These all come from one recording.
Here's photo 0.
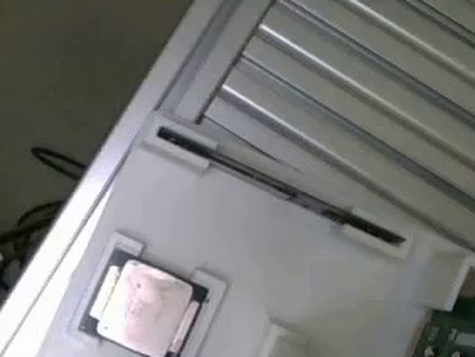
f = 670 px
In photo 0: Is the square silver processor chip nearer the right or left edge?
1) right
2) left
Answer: 2
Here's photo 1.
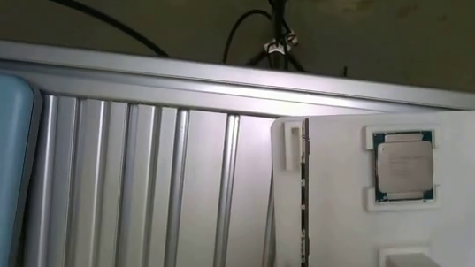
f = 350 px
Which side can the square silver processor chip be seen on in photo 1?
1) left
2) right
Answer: 2
